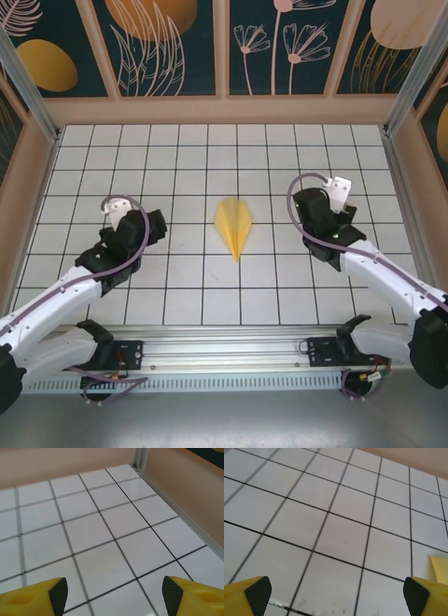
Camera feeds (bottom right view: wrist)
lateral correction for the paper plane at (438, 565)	right
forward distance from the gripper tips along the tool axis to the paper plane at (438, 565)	163mm
